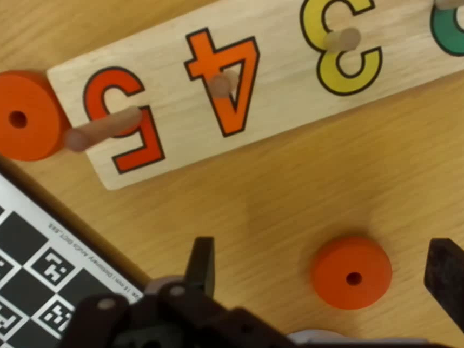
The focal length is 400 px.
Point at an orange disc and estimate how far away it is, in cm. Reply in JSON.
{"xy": [351, 266], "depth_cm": 18.4}
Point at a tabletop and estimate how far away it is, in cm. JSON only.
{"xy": [440, 161], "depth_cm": 17.6}
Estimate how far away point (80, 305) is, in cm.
10.8
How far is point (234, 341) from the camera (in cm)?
8.6
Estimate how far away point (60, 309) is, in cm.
19.3
